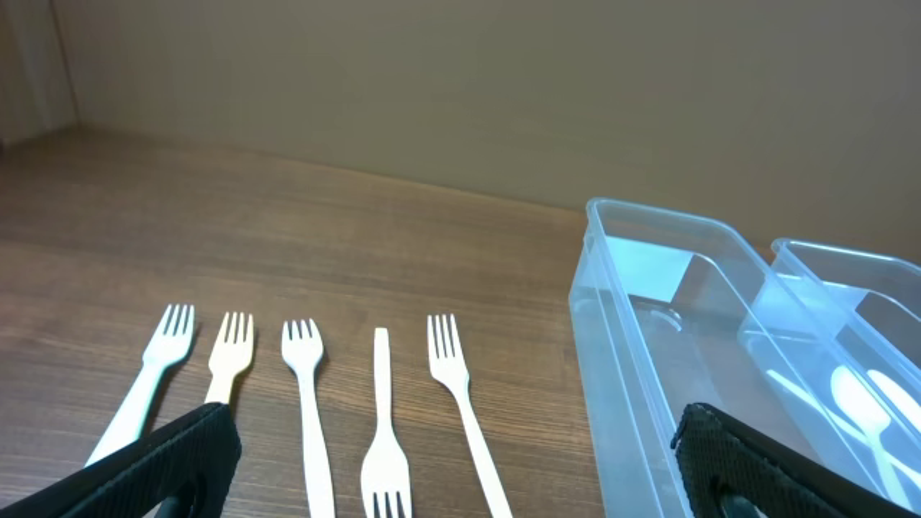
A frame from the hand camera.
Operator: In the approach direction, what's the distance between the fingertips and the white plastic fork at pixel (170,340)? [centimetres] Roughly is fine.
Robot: 19
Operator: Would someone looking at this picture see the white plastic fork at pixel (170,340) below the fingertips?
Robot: no
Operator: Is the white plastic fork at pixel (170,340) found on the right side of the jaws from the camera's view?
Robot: no
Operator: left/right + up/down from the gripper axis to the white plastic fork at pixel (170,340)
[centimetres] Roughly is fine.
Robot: left: 20 / down: 12
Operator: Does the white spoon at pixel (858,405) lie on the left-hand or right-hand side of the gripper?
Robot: right
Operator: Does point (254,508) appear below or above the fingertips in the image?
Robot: below
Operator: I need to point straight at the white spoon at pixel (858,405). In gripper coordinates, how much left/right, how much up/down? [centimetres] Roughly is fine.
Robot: right: 24 / down: 13
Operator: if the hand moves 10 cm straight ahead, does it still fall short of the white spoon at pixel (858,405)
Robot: yes
